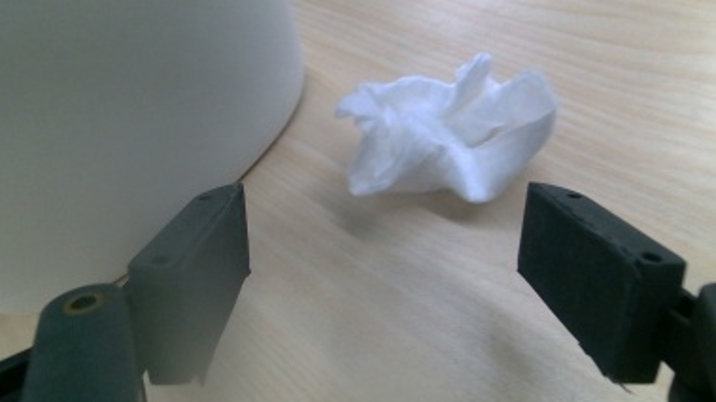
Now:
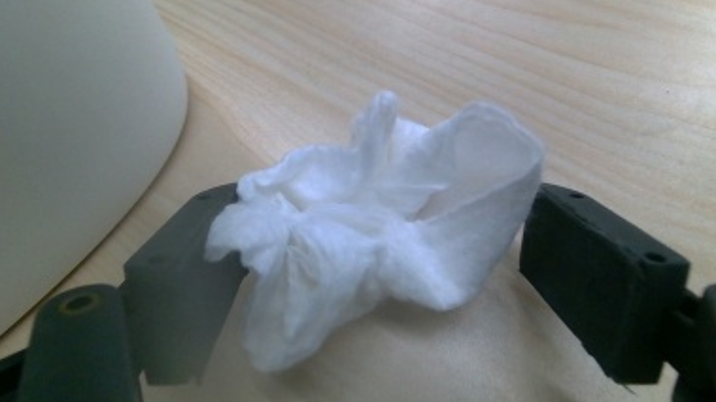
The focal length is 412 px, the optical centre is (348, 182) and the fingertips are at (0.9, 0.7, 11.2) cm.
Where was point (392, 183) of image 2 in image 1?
[466, 117]
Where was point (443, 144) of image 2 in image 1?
[504, 96]
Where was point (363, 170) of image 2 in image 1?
[454, 101]
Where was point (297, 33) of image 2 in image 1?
[378, 30]
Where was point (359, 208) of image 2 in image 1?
[440, 123]
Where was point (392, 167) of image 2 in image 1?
[470, 105]
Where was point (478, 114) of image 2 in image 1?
[529, 78]
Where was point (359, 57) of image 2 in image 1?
[426, 44]
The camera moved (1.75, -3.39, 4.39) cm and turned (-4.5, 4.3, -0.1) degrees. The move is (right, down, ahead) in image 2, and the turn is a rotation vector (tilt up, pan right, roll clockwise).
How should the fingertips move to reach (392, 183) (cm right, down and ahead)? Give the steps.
Match in image 1: (466, 117)
Lens distortion: small
Corrected for the turn = (466, 117) rotated by (4.5, -4.3, 0.1) degrees = (435, 85)
Parallax in y = 85 - 183 = -98 px
Pixels from centre = 85 - 182 = -97 px
Depth = (focal length * move down - pixels from centre * move ahead) / parallax = (412 * (-3.39) - (-97) * 4.39) / (-98) = (-1396.68 - (-425.83)) / (-98) = -970.85 / (-98) = 9.9 cm
Right of the camera = (x - centre x) * depth / focal length = (392 - 348) * 9.9 / 412 = 1.1 cm
Down from the camera = (y - centre y) * depth / focal length = (183 - 182) * 9.9 / 412 = 0.0 cm
From the fingertips = (right, down, depth) - fingertips = (1.1, 0.0, 9.9) - (0.9, 0.7, 11.2) = (0.2, -0.7, -1.3) cm
Between the fingers? yes
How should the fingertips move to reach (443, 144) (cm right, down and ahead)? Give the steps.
Match in image 1: (504, 96)
Lens distortion: small
Corrected for the turn = (504, 96) rotated by (4.5, -4.3, 0.1) degrees = (472, 64)
Parallax in y = 64 - 144 = -80 px
Pixels from centre = 64 - 182 = -118 px
Depth = (focal length * move down - pixels from centre * move ahead) / parallax = (412 * (-3.39) - (-118) * 4.39) / (-80) = (-1396.68 - (-518.02)) / (-80) = -878.66 / (-80) = 11.0 cm
Right of the camera = (x - centre x) * depth / focal length = (443 - 348) * 11.0 / 412 = 2.5 cm
Down from the camera = (y - centre y) * depth / focal length = (144 - 182) * 11.0 / 412 = -1.0 cm
From the fingertips = (right, down, depth) - fingertips = (2.5, -1.0, 11.0) - (0.9, 0.7, 11.2) = (1.6, -1.7, -0.2) cm
Between the fingers? maybe
